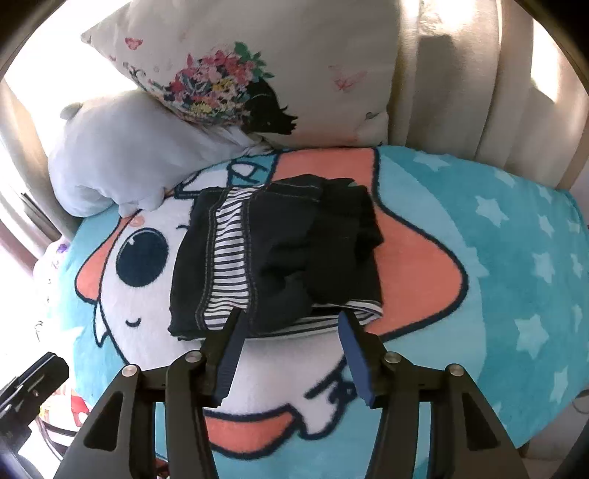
1. Does the grey plush pillow at (122, 155) appear deeper in the image than the flowered cushion at (258, 74)?
Yes
2. Between the flowered cushion at (258, 74) and the grey plush pillow at (122, 155), what's the distance (cm)?
21.7 cm
3. Depth reading at the cartoon blanket at (479, 258) (cm)?
18.1 cm
